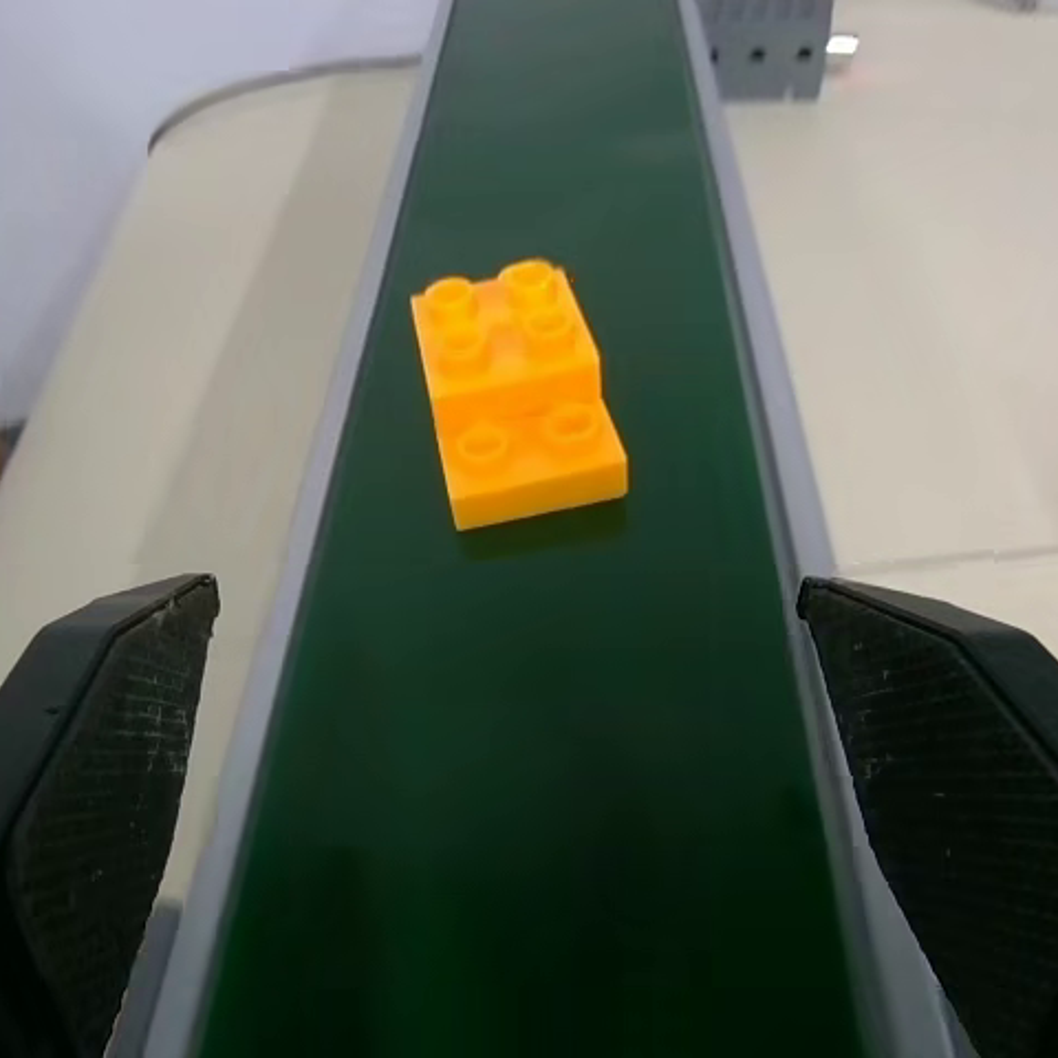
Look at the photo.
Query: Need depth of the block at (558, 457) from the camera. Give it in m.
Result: In camera coordinates, the block at (558, 457) has a depth of 0.148 meters.
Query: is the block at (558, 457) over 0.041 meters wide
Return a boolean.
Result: false
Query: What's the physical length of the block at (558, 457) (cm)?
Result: The longest measurement of the block at (558, 457) is around 3.0 centimeters.
